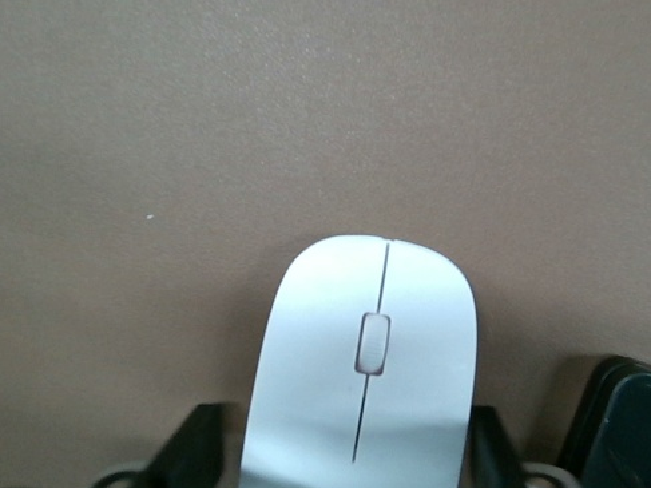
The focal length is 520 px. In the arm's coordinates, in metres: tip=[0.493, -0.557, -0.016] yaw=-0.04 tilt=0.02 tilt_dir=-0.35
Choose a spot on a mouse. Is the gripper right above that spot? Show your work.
Mouse: at (365, 399)
Spot straight below the gripper: (345, 426)
Error right in the picture ~ 0.007 m
Error up in the picture ~ 0.020 m
Picture right, in the arm's axes = (cos(yaw), sin(yaw)) = (cos(-0.04), sin(-0.04)) = (0.999, -0.040)
Picture up, in the arm's axes = (-sin(yaw), cos(yaw)) = (0.040, 0.999)
Move = error right * picture right + error up * picture up = 0.007 * (0.999, -0.040) + 0.020 * (0.040, 0.999) = (0.008, 0.020) m
Goal = tip + move = (0.493, -0.557) + (0.008, 0.020) = (0.501, -0.537) m
Length of the move = sqrt(0.008**2 + 0.020**2) = 0.022 m
Lined up (within 0.02 m)? 0.022 >= 0.02, so no
